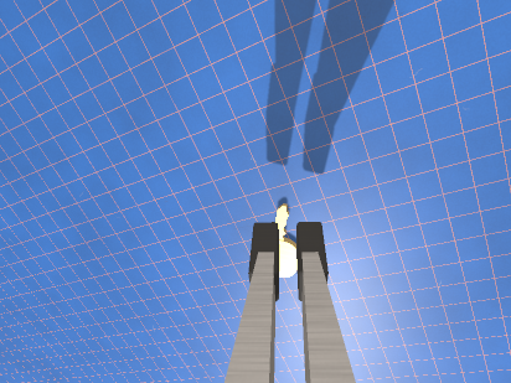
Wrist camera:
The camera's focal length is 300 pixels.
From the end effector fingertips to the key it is 3 centimetres.
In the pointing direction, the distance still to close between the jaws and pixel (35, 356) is 2 centimetres.
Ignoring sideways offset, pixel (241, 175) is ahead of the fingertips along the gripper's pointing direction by 4 centimetres.
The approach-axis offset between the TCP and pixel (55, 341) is 2 centimetres.
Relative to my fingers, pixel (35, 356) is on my left.
